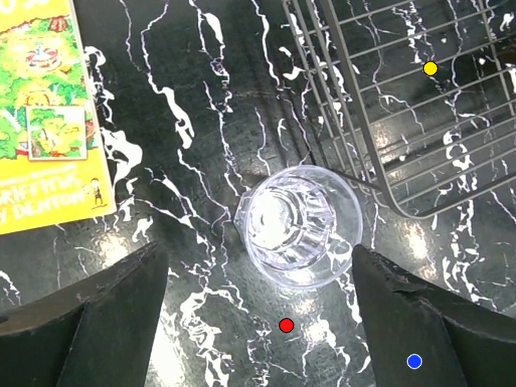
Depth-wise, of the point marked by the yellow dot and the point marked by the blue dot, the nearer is the point marked by the blue dot.
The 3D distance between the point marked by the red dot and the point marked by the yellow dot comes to 0.28 m.
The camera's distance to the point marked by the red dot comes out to 0.35 m.
